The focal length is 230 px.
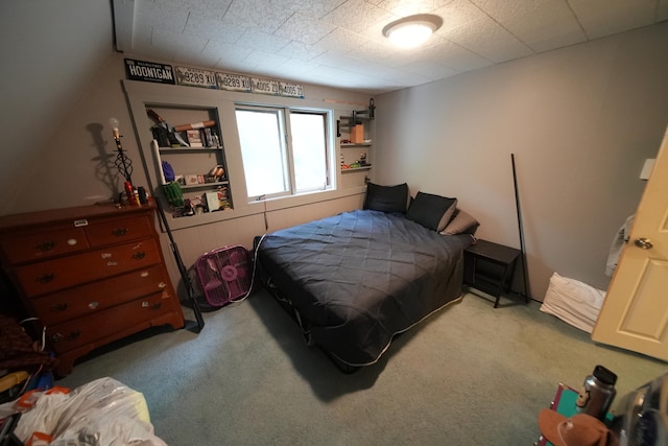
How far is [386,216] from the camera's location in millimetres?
3188

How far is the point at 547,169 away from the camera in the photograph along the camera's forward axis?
213 centimetres

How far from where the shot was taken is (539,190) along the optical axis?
7.22ft

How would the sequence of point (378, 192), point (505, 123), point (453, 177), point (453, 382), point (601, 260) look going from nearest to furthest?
point (453, 382) < point (601, 260) < point (505, 123) < point (453, 177) < point (378, 192)

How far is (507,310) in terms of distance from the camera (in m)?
2.22

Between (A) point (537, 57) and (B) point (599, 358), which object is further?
(A) point (537, 57)

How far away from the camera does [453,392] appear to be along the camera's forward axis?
149 cm

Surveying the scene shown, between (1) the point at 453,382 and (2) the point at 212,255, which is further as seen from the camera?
(2) the point at 212,255

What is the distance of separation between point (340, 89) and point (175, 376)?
11.5ft

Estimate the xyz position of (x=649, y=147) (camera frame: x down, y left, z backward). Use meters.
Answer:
(-0.54, -2.26, -1.66)

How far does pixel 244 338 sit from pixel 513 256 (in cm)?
260

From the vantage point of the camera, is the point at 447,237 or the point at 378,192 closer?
the point at 447,237

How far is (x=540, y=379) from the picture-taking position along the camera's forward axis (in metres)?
1.54

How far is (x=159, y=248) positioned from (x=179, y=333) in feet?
2.60

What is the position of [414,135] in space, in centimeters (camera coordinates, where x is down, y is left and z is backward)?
(-118, -109, -311)

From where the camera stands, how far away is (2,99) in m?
1.05

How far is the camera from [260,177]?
290 cm

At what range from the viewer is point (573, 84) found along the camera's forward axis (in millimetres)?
1895

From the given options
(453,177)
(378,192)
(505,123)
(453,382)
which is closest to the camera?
(453,382)

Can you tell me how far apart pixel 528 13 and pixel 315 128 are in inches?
93.1

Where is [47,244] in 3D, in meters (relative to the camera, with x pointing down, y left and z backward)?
(0.14, 1.83, -1.48)

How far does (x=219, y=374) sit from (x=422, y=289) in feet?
5.37

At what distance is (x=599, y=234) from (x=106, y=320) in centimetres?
399
